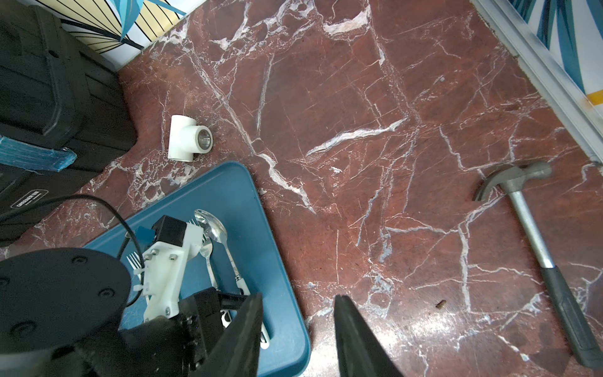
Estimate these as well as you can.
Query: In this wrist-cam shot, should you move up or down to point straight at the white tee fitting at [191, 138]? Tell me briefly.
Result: It's up.
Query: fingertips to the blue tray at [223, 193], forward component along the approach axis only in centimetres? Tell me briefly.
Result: 21 centimeters forward.
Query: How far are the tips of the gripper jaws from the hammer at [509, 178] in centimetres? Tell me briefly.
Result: Roughly 25 centimeters.
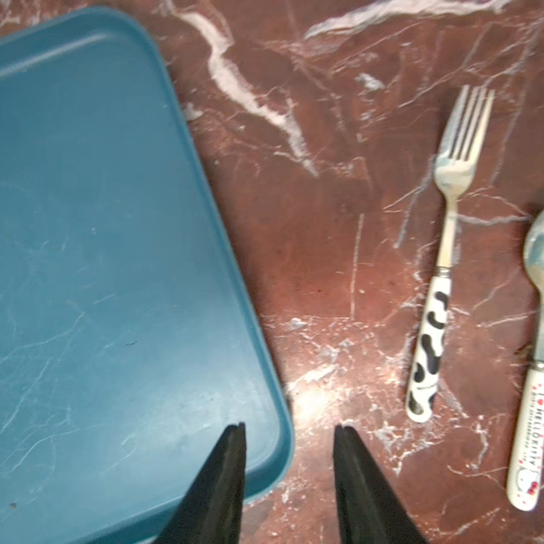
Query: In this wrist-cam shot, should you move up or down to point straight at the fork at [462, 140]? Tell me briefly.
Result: It's up.
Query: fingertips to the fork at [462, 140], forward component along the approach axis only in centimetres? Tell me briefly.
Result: 13 centimeters forward.
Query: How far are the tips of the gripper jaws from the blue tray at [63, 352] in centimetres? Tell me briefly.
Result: Roughly 15 centimeters.
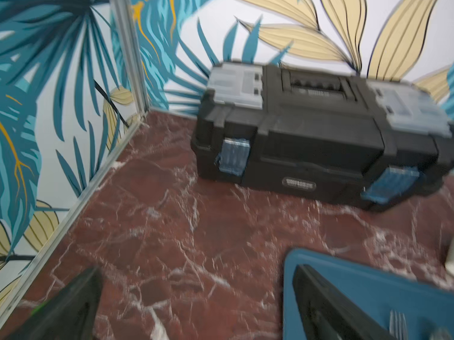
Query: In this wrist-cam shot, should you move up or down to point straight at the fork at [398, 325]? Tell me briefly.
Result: It's down.
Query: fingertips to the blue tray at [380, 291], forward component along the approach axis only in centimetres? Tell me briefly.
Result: 14 centimeters forward.
